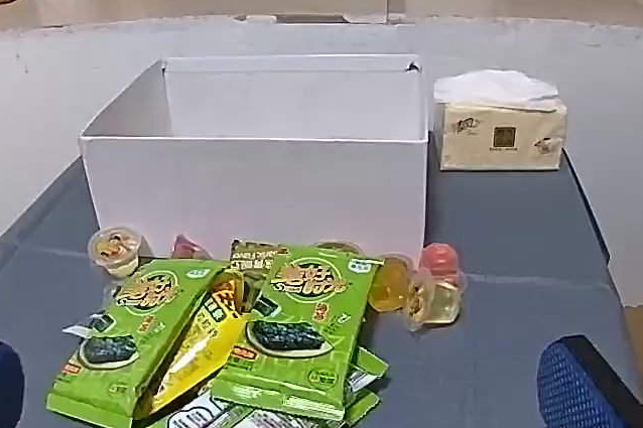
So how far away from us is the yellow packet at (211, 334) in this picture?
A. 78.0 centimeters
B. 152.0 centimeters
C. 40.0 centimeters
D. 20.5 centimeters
C. 40.0 centimeters
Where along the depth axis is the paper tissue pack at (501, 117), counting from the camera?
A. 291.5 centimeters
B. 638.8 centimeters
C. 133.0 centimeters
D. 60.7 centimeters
D. 60.7 centimeters
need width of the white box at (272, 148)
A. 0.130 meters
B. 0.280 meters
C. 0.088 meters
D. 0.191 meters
B. 0.280 meters
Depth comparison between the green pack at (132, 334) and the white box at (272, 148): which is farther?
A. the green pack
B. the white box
B. the white box
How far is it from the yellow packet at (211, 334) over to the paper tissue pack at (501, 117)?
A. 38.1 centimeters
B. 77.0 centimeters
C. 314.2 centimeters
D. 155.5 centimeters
A. 38.1 centimeters
